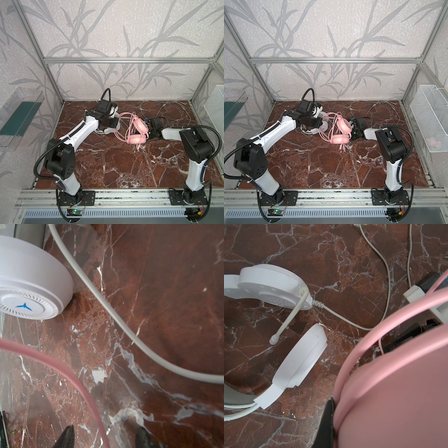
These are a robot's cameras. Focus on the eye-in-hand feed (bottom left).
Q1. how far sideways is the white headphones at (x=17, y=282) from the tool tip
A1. 2.7 inches to the left

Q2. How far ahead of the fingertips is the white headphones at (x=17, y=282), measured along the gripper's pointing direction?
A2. 2.7 inches

